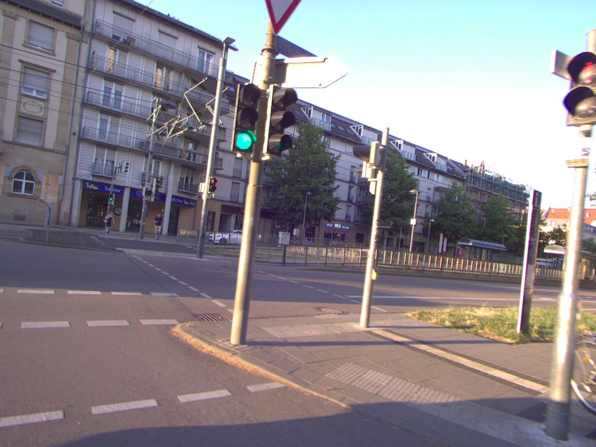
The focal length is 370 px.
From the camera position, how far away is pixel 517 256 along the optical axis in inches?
3168

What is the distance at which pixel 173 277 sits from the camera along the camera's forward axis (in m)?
9.84

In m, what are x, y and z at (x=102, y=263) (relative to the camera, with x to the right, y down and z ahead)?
(-5.69, 1.13, 10.56)

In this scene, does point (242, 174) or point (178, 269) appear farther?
point (242, 174)

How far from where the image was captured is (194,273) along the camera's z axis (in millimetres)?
10983

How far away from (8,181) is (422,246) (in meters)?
58.0

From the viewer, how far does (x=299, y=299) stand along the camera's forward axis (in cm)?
902

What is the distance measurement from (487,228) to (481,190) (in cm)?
818

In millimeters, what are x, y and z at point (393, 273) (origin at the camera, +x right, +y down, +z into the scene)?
(5258, 2649, 20359)

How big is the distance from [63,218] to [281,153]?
30934mm

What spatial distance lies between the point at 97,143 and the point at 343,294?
27690 millimetres

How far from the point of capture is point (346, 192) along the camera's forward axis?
53.0 metres

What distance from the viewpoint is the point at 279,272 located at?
14470 millimetres

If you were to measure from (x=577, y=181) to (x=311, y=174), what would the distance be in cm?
4626

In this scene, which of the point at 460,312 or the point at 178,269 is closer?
the point at 460,312

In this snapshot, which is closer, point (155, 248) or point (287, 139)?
point (287, 139)

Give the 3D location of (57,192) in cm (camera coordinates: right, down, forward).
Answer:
(-1914, -235, 2887)

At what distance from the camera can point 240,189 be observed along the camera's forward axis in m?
43.2

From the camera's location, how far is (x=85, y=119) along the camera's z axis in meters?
30.1

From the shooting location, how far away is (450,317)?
28.2 ft

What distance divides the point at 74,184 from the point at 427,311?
29.9 m

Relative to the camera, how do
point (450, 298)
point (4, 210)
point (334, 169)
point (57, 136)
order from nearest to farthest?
point (450, 298) < point (4, 210) < point (57, 136) < point (334, 169)

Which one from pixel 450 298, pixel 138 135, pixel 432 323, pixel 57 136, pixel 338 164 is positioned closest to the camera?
pixel 432 323
